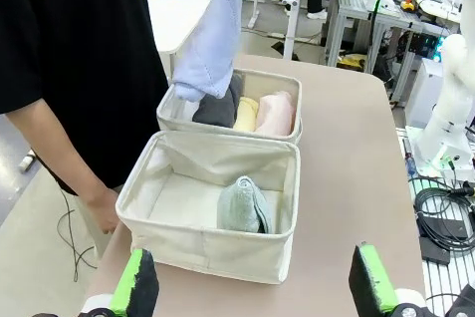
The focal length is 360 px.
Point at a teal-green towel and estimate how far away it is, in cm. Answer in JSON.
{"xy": [243, 205], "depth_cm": 51.5}
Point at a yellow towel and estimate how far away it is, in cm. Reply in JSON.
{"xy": [246, 115], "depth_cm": 80.0}
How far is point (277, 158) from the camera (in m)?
0.677
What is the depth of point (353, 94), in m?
1.047
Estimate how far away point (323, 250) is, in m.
0.647
